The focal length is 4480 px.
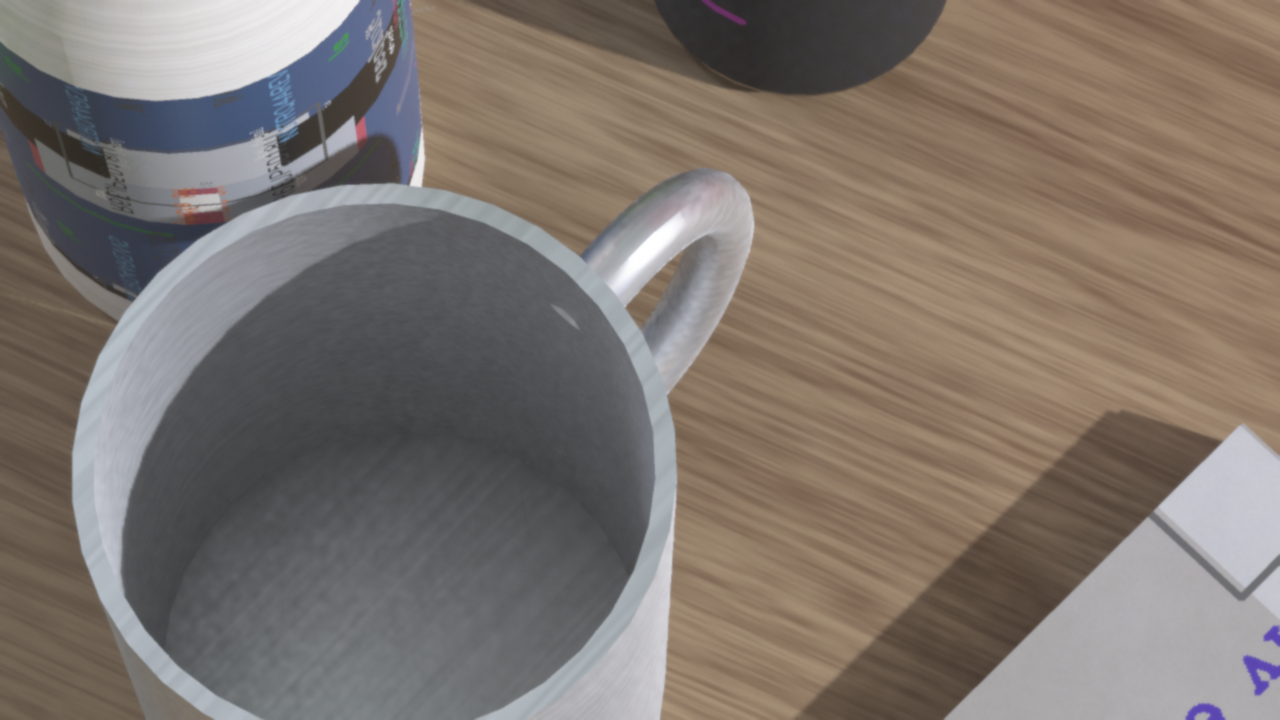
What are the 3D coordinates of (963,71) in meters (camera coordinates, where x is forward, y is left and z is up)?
(0.762, -0.055, 0.049)

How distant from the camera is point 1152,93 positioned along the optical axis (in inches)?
29.97

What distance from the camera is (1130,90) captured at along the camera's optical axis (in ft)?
2.50

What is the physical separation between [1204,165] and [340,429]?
0.503 ft

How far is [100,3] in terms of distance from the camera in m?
0.62

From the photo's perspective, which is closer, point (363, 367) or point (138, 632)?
point (138, 632)

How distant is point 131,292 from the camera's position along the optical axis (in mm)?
727

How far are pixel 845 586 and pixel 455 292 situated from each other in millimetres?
101

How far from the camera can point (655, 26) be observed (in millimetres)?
764

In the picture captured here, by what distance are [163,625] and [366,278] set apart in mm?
86

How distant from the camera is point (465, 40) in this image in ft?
2.50

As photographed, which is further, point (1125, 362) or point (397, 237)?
point (1125, 362)

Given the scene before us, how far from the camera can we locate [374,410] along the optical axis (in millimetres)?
724

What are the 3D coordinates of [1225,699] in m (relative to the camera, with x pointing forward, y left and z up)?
(0.714, -0.093, -0.054)

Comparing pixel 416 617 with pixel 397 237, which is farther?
pixel 416 617

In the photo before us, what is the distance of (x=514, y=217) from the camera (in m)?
0.64

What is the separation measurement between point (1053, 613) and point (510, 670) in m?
0.09

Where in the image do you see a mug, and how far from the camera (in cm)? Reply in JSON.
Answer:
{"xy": [401, 458], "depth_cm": 73.5}
